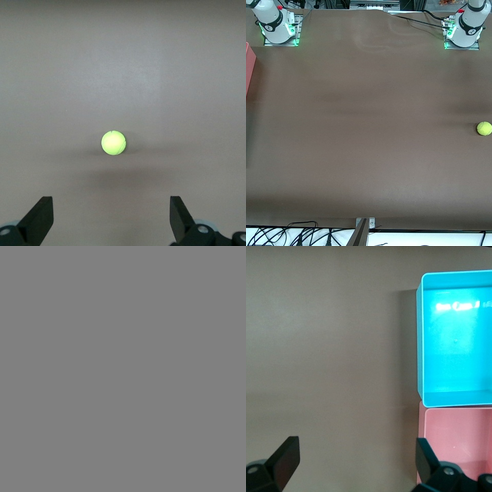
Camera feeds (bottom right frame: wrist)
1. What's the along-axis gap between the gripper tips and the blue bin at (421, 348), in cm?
32.7 cm
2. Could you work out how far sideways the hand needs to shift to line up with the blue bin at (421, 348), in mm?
134 mm right
